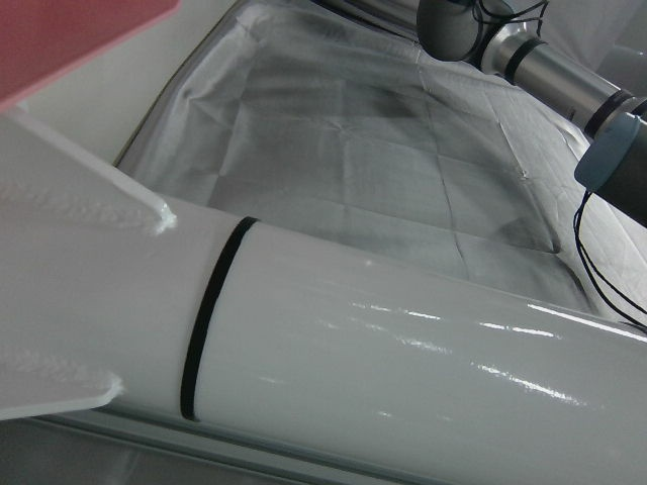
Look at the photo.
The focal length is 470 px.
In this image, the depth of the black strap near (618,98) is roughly 77.7 cm.
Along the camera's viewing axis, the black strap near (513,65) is 87.6 cm out.
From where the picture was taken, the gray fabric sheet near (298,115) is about 81.7 cm away.
